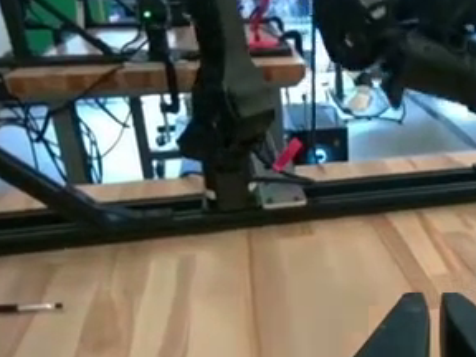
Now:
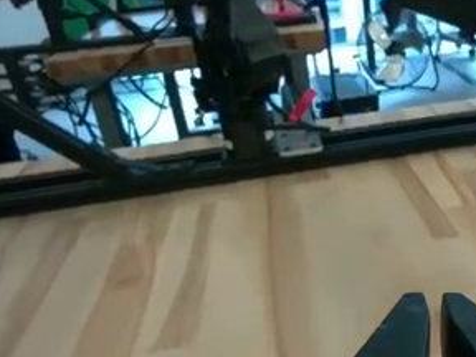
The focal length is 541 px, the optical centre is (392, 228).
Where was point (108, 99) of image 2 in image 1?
[70, 119]
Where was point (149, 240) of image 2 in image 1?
[126, 293]
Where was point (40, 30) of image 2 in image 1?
[1, 38]
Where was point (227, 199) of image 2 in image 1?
[207, 251]
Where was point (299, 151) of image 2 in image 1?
[283, 204]
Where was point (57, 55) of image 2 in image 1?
[19, 70]
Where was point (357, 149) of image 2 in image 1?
[341, 204]
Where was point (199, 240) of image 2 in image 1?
[179, 298]
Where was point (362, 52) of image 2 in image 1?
[331, 79]
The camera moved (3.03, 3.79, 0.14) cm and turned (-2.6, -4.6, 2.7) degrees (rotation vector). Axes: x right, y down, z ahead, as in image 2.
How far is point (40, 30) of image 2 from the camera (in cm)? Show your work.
In image 1: (1, 38)
Lens distortion: too large to triangulate
Estimated depth: about 160.4 cm
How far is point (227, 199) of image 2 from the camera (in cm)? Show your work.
In image 1: (207, 251)
Lens distortion: small
With the camera's turn undone = (207, 251) rotated by (2.6, 4.6, -2.7) degrees = (255, 234)
Parallax in y = 234 - 199 = 35 px
Pixels from centre = 234 - 228 = 6 px
Depth = (focal length * move down - pixels from centre * move ahead) / parallax = (541 * 3.79 - 6 * 0.14) / 35 = (2050.39 - 0.84) / 35 = 2049.55 / 35 = 58.6 cm
